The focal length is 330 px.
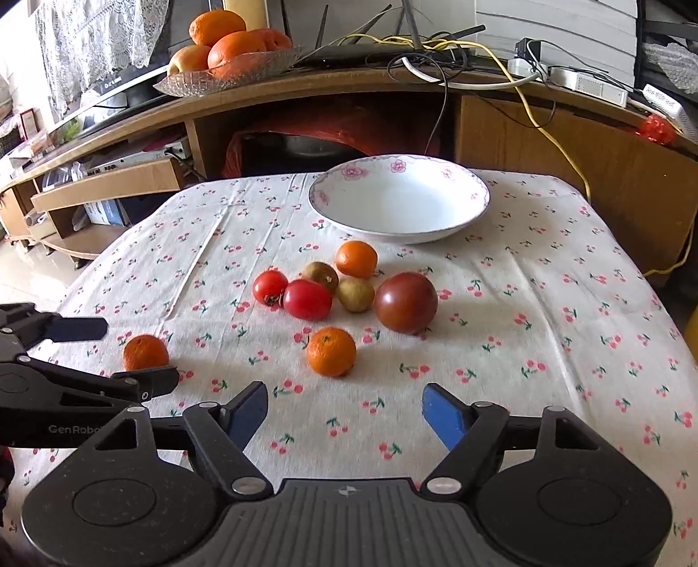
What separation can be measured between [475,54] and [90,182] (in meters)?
0.859

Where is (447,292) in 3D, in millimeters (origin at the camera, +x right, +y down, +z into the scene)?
(76, 7, 252)

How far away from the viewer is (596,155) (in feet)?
1.113

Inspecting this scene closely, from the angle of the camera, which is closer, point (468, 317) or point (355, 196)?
point (468, 317)

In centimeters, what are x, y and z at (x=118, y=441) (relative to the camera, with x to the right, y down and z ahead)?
(-6.0, 3.9, 6.4)

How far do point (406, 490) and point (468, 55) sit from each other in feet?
2.565

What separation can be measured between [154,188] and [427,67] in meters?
0.461

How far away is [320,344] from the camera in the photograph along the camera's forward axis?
19.7 centimetres

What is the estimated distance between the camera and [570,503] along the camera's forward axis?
4.1 cm

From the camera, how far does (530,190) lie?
1.184 feet

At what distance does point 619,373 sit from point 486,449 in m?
0.190

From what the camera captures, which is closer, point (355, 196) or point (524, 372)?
point (524, 372)

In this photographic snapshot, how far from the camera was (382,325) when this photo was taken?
0.763 ft

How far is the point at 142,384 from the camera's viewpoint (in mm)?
161

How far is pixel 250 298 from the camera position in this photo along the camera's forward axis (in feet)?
0.867

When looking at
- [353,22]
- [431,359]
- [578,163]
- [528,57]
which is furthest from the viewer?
[353,22]

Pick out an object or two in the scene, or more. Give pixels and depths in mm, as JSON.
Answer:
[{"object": "empty white bowl", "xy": [399, 198], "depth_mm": 359}, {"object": "lone tangerine", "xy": [144, 352], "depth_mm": 190}, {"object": "dark tomato", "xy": [405, 301], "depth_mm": 206}]

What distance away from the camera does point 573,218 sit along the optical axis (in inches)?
12.44
